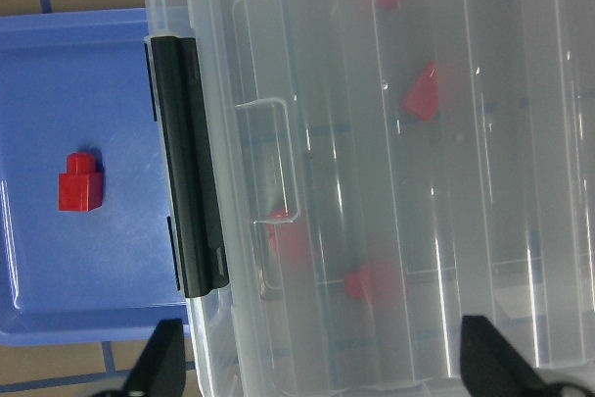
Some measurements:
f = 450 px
Tell me which way, left or right, the TCP should go for the red block located at [80, 185]. Reply in plain English. -> To bring the tool in line with the red block located at [80, 185], nudge it left.
If the gripper moves 20 inches in the direction it points, is it still short of the red block located at [80, 185], or not? -> No.
Please tell me how far I should go up or down in the gripper's own frame to center on the red block located at [80, 185]. Give it in inches. Reply in plain English. -> In the eye-in-hand camera, the up/down gap between the gripper's aim and the red block located at [80, 185] is 0.1 inches up.
